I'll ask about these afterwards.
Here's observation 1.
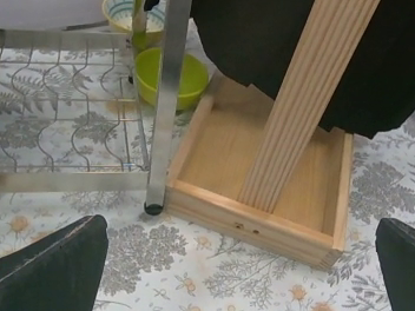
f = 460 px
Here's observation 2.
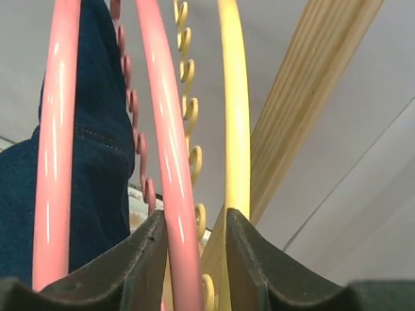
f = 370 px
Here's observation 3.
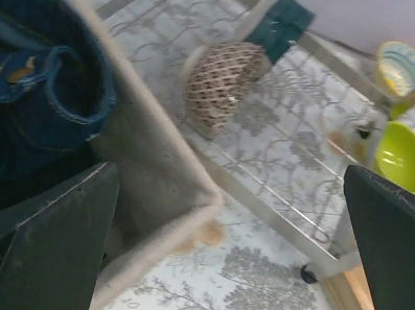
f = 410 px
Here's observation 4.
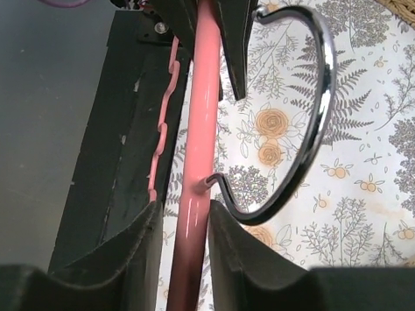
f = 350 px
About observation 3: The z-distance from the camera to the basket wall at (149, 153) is 32 cm.
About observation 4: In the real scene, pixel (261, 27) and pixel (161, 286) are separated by 36 cm, point to point.
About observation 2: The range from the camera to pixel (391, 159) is 38 cm.
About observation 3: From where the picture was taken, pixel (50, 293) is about 10 cm away.
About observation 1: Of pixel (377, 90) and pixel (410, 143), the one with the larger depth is pixel (410, 143).
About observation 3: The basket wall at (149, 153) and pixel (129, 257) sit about 9 cm from each other.
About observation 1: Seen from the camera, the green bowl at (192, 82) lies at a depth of 72 cm.
